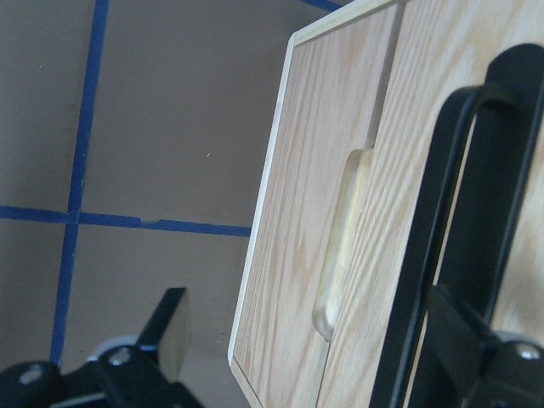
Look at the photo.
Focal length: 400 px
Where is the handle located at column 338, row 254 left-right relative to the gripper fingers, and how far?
Just about 2.6 cm to the right.

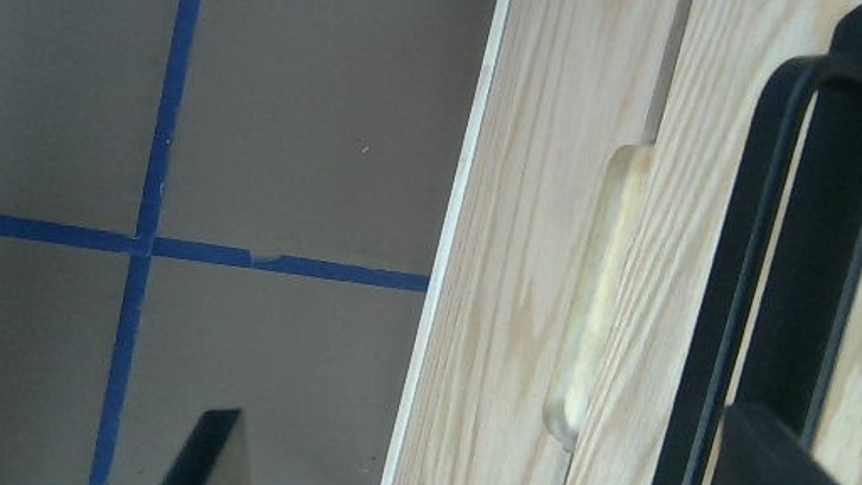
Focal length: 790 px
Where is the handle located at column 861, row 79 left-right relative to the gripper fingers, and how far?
Just about 10.8 cm to the right.

